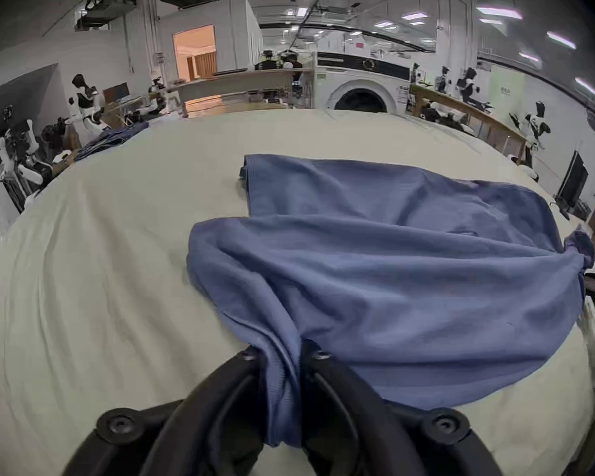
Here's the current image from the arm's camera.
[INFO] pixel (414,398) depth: 4 in
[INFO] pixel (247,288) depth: 6 in
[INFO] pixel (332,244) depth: 8 in
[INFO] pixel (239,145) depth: 15 in
